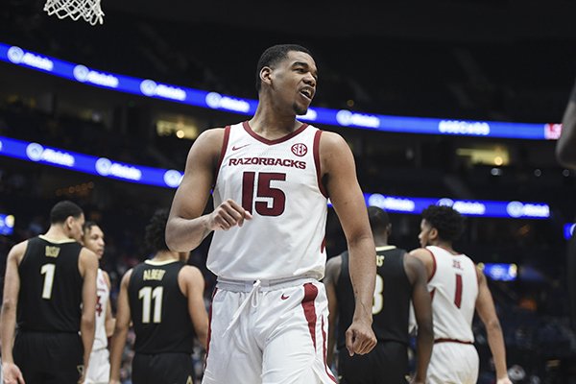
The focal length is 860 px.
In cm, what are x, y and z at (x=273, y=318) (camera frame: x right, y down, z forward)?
(-6, 53, 363)

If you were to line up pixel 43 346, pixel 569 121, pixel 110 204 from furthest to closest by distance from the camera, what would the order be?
pixel 110 204
pixel 43 346
pixel 569 121

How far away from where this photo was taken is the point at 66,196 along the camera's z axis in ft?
83.6

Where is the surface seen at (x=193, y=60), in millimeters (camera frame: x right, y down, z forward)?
(-3478, -4820, 31750)

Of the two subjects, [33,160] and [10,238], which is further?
[33,160]

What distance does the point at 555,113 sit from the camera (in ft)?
109

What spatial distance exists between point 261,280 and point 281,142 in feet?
2.10

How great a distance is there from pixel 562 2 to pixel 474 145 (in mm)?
6606

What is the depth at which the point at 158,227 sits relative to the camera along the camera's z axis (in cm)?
670

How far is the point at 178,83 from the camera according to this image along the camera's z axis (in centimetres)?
2888

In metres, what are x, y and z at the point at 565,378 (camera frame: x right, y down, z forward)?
(4.83, 3.25, 15.01)

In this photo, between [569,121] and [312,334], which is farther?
[312,334]

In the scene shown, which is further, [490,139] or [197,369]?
[490,139]

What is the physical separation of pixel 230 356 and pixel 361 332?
566 mm

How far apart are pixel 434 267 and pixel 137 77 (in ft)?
74.4

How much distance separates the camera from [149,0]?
32.1 m

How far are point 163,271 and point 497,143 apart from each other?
1196 inches

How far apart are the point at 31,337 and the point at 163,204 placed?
930 inches

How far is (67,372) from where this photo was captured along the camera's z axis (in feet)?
21.0

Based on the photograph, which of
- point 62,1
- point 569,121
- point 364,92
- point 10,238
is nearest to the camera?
point 569,121

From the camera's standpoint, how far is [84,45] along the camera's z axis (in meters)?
28.0

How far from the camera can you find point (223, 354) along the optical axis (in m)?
3.68

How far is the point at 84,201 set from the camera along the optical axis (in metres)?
27.1
